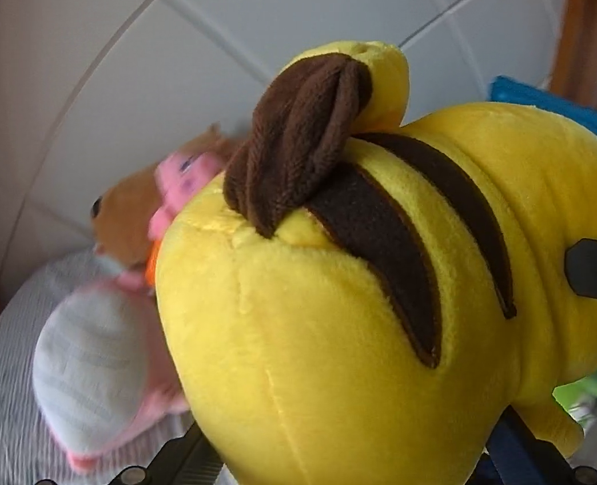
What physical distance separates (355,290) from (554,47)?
126.6 centimetres

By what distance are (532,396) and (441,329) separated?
2.17 inches

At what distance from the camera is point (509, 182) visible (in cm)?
9.4

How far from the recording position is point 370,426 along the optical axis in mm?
67

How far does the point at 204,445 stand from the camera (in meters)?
0.09

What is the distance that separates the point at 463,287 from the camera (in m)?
0.07

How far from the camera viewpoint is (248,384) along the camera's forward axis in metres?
0.07

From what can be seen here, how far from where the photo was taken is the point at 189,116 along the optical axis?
0.59m

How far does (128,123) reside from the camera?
550mm

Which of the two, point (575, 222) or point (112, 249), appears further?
point (112, 249)

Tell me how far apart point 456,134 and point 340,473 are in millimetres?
108

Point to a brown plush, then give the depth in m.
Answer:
(128, 213), 0.477 m

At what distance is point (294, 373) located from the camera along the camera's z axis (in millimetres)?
69

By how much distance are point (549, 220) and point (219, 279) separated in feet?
0.33

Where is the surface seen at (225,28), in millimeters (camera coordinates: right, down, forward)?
(-142, -382, 533)

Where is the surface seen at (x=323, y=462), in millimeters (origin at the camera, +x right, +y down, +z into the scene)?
(4, 49, 68)

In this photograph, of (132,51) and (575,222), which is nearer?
(575,222)

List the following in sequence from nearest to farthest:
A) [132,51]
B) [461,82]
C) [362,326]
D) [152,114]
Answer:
[362,326], [132,51], [152,114], [461,82]
